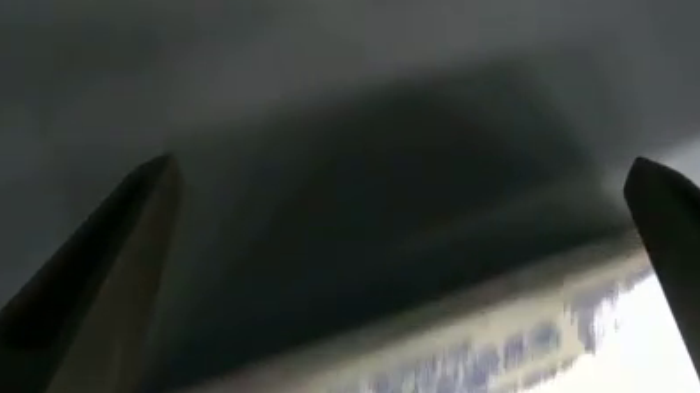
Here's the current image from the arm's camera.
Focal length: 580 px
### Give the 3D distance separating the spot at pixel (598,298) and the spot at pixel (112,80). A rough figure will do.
0.15 metres

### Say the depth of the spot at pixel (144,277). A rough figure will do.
0.11 metres

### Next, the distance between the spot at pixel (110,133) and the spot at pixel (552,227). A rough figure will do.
0.15 metres

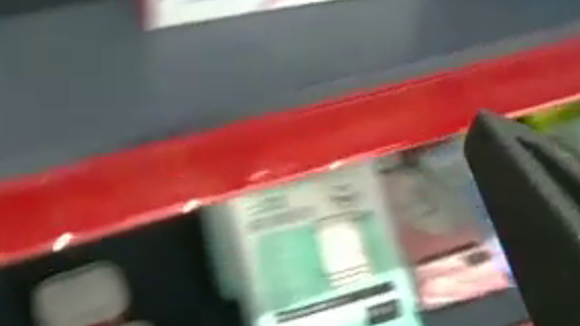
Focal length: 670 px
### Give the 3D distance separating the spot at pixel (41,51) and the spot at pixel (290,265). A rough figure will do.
0.37 metres

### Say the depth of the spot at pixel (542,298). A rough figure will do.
0.11 metres

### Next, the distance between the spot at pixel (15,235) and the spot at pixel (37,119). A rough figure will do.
0.06 metres

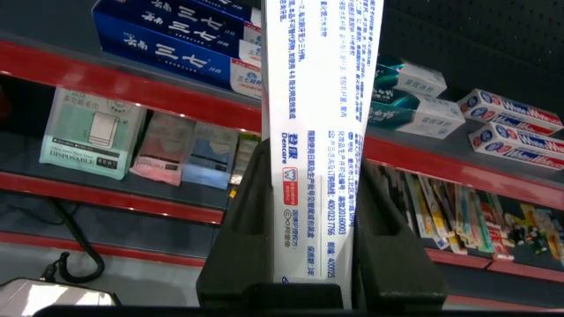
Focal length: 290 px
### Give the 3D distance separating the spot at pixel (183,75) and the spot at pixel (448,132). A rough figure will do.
0.41 metres

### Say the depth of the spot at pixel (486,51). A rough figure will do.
0.63 metres

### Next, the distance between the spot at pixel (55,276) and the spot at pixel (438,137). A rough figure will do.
1.14 metres

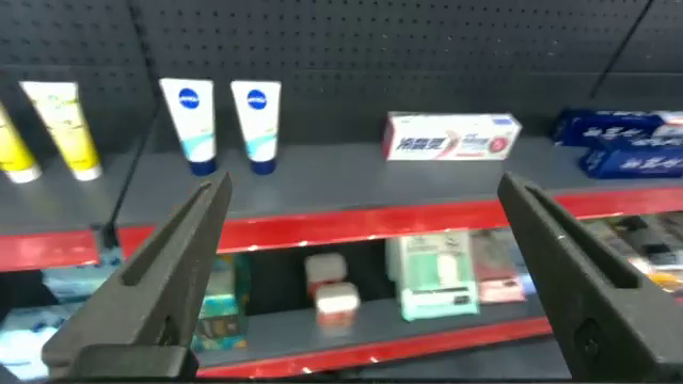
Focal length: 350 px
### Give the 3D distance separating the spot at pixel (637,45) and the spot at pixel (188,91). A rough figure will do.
0.87 metres

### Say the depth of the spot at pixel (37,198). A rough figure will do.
0.39 metres

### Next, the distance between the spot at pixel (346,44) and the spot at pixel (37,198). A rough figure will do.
0.48 metres

